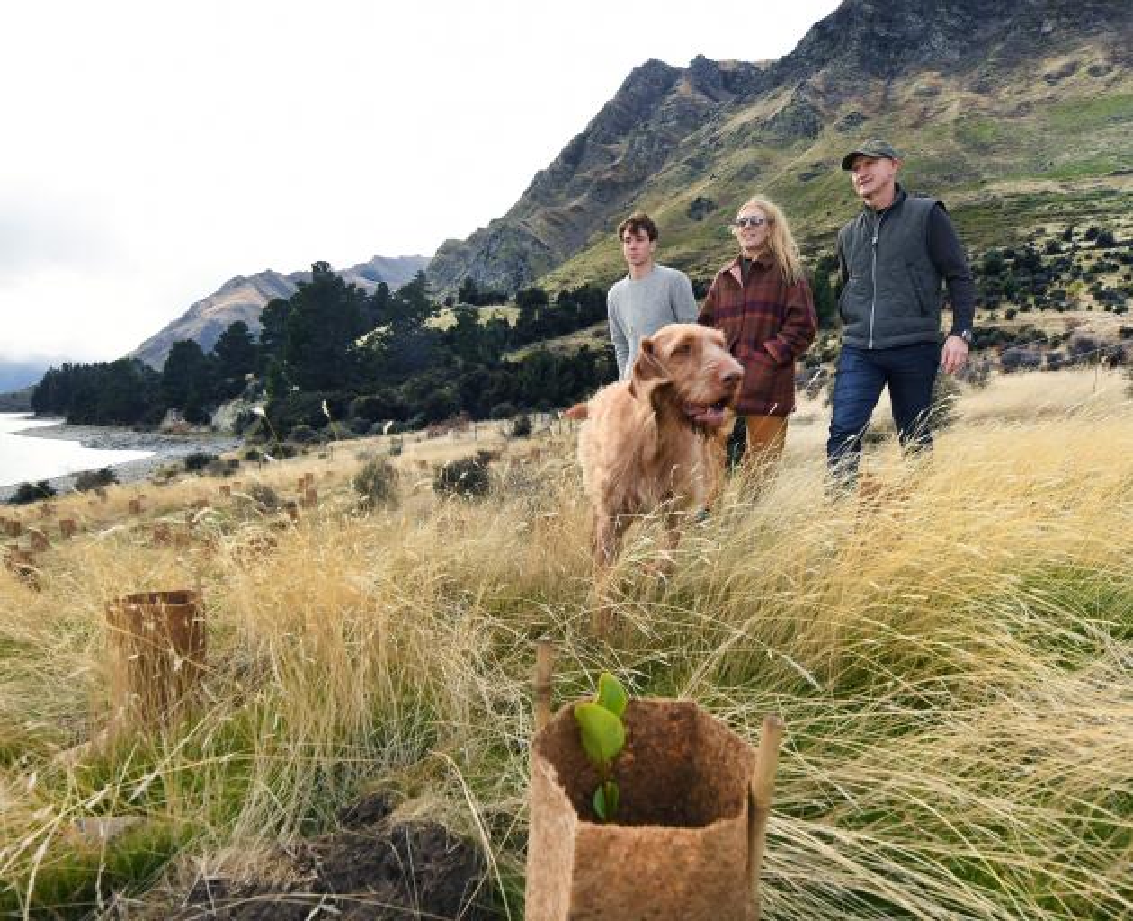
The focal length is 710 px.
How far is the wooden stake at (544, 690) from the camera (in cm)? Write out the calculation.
Edge pixels: (544, 637), (541, 729)
Physical span ≈ 13.8 cm
Apparent span = sqrt((544 - 541)^2 + (729 - 637)^2) = 92 px
Depth = focal length * physical span / apparent span = 710 * 13.8 / 92 = 106.5 cm
